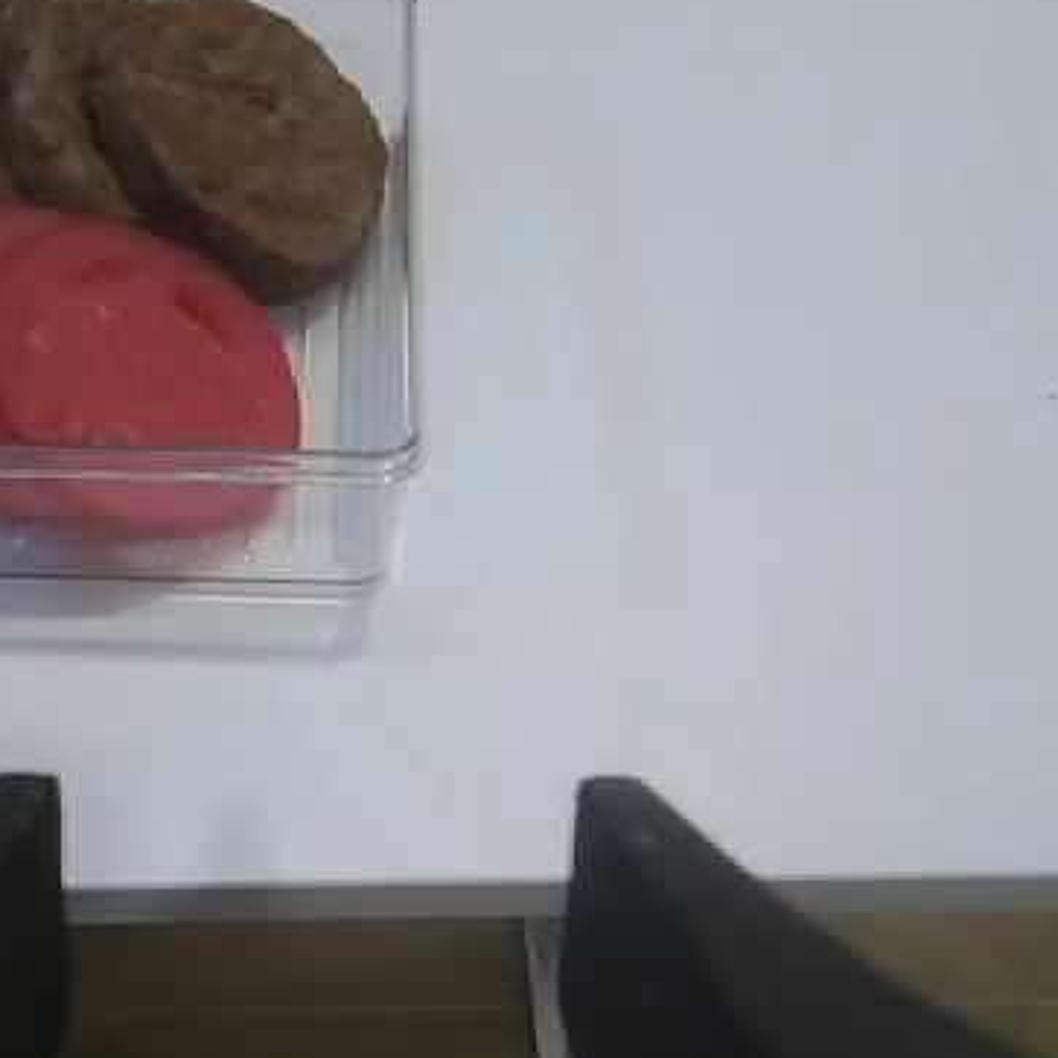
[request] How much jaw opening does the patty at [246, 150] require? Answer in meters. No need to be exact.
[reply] 0.08 meters
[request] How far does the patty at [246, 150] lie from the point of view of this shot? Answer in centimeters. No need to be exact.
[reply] 35 centimeters
